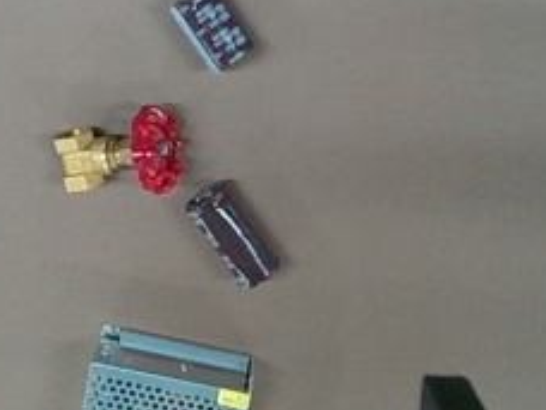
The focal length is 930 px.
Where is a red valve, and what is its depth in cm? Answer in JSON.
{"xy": [156, 125], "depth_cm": 53.3}
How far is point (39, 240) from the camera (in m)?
0.588
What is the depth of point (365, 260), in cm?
57.5
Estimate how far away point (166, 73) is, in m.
0.563
